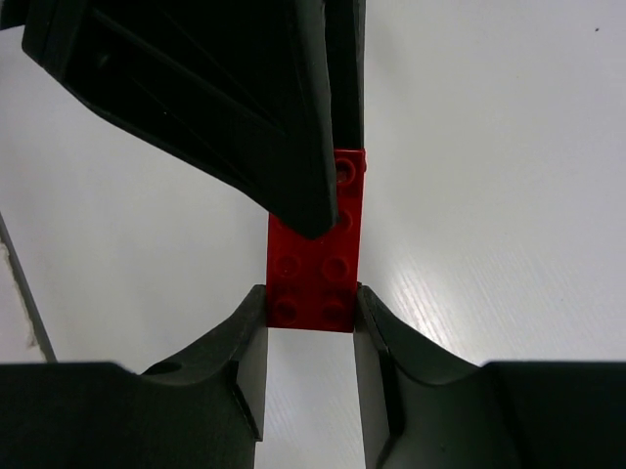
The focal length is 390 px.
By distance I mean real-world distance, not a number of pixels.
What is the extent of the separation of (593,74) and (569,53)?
0.025 metres

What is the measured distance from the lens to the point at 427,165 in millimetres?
316

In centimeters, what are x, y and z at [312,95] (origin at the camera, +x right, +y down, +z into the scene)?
(-0.2, -3.3, 8.7)

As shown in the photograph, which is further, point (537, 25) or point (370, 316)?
point (537, 25)

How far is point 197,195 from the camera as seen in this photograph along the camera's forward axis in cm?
34.1

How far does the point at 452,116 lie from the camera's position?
317mm

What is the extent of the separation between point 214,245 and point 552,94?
1.006 feet

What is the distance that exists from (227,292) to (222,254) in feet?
0.109

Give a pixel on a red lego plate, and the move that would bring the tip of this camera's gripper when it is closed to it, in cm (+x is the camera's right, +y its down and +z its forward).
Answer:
(315,256), offset (0.1, -1.6, -2.0)

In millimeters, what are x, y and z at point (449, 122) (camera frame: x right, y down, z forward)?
(107, -97, 317)

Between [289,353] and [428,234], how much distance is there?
15.0 centimetres

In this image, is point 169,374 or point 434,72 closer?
point 169,374

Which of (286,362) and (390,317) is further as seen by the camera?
(286,362)

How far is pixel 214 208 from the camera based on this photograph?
0.338 metres

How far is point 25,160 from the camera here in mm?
368

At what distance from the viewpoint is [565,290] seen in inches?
11.60

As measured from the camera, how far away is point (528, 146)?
0.307 meters

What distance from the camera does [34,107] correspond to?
0.372 meters
